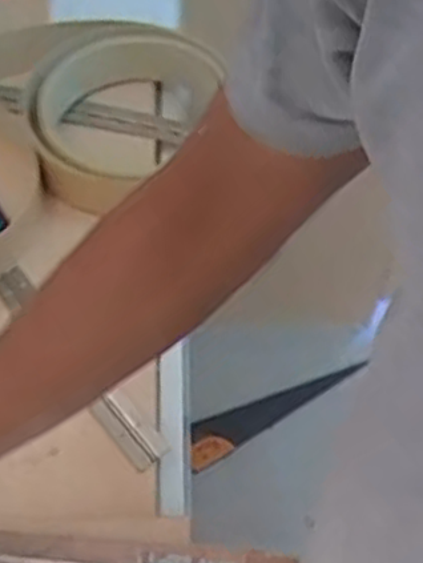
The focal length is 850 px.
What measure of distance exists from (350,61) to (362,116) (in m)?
0.021

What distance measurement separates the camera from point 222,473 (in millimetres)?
1442

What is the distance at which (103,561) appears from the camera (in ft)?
1.900

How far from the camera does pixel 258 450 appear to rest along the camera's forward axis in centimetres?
147.0

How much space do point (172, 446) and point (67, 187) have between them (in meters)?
0.275

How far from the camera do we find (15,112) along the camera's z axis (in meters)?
0.887

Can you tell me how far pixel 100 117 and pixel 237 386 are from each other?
76.2 centimetres

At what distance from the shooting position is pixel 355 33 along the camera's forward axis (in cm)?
30.3

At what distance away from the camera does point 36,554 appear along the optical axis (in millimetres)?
582

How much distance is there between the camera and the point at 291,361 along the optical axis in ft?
5.091

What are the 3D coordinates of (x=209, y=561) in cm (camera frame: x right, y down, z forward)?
(-0.1, 19.5, 57.9)

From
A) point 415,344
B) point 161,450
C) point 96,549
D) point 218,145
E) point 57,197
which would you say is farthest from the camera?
point 57,197

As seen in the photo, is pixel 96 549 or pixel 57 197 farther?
pixel 57 197

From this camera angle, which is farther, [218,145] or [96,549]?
[96,549]

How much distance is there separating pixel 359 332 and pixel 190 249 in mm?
1175

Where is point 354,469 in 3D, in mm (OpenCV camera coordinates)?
(59, 77, 346)

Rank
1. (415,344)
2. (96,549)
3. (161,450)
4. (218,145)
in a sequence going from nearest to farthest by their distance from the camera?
(415,344) < (218,145) < (96,549) < (161,450)

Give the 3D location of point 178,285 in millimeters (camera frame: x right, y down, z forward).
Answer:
(-17, 2, 448)

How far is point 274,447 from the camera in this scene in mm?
1469

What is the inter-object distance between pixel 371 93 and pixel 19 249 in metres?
0.511

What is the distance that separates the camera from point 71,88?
85.3cm

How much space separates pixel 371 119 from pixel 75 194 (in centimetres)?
52.2

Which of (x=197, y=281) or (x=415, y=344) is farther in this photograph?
(x=197, y=281)
